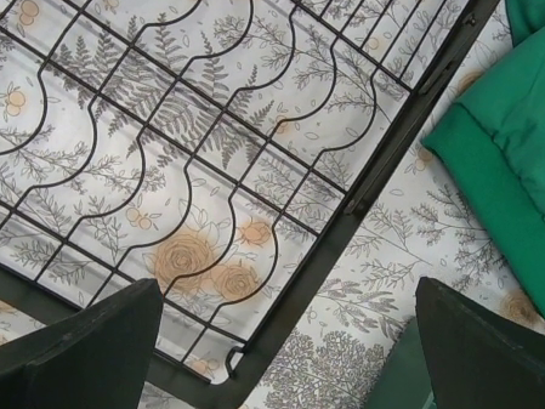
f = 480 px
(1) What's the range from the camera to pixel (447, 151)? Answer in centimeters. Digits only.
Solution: 35.2
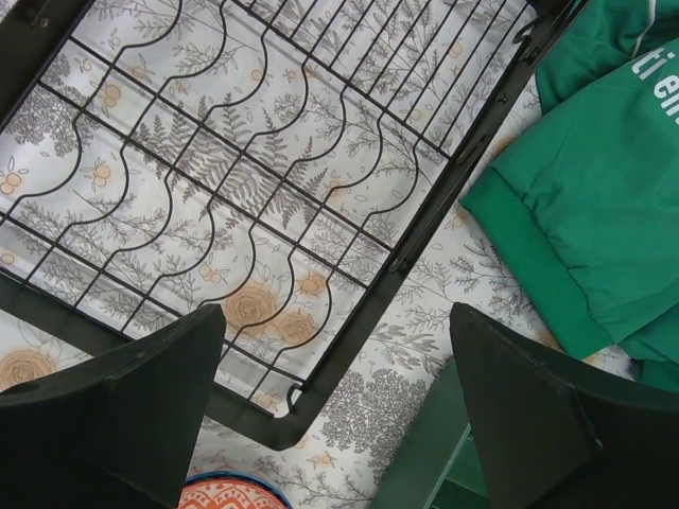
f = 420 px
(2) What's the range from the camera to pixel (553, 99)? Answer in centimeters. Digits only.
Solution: 36.8
